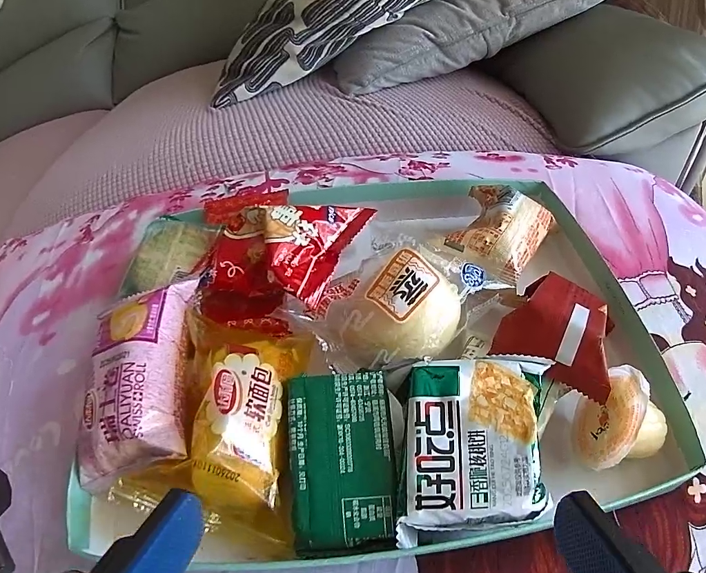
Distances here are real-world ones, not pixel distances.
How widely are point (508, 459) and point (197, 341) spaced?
142mm

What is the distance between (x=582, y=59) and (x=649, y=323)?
1.193ft

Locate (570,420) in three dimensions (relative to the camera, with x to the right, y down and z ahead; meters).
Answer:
(0.107, 0.062, 0.181)

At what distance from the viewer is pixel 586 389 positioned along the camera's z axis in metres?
0.16

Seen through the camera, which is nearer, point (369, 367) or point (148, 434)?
point (148, 434)

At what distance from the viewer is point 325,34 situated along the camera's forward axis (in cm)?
42.7

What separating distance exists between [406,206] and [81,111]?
3.030 feet

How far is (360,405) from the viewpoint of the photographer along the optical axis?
0.16 metres

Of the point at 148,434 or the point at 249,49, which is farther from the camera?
the point at 249,49

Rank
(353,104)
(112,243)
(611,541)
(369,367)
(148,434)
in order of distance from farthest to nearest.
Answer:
1. (353,104)
2. (112,243)
3. (369,367)
4. (148,434)
5. (611,541)

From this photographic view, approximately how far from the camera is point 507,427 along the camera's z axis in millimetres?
139

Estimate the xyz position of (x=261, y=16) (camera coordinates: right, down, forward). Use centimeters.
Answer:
(-12.0, -35.7, 46.3)

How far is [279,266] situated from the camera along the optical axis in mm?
195

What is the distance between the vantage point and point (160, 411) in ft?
0.52

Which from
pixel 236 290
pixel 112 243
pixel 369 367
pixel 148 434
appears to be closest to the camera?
pixel 148 434

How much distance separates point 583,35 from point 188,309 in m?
0.54

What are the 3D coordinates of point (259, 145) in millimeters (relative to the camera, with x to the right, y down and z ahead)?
(-95, -147, 415)

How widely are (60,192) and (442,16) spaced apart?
50.3 cm

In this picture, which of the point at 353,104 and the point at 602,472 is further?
the point at 353,104

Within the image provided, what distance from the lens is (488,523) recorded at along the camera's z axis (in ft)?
0.42

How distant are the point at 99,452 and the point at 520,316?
19.9cm

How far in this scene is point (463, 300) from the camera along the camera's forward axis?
0.617ft

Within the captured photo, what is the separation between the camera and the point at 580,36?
0.41 m
